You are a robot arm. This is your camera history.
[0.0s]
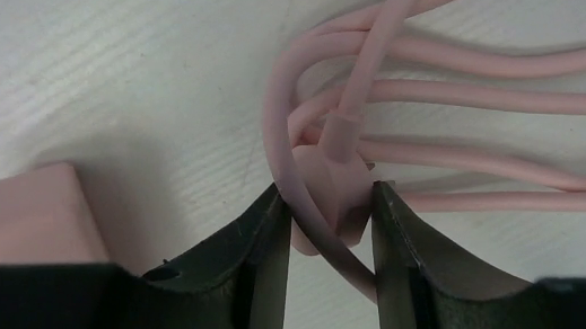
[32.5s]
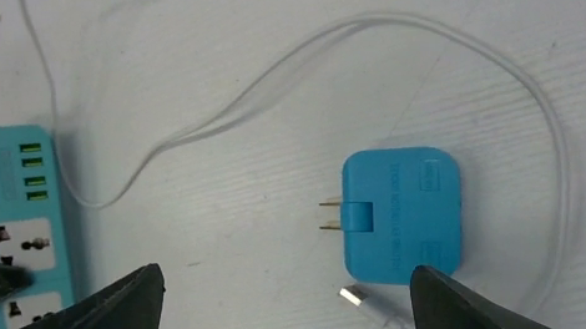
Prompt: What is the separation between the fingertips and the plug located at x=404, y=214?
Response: The gap from the gripper tips to the plug located at x=404, y=214 is around 9.5 cm.

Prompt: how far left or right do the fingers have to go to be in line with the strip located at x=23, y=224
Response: For the fingers to line up with the strip located at x=23, y=224, the hand should shift 17.2 cm to the left.

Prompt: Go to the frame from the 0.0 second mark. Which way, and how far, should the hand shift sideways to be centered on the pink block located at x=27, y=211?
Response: The left-right offset of the pink block located at x=27, y=211 with respect to the end effector is 10.1 cm to the left.

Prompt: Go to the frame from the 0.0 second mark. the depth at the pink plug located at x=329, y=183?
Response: By my estimate, the pink plug located at x=329, y=183 is 14.1 cm from the camera.

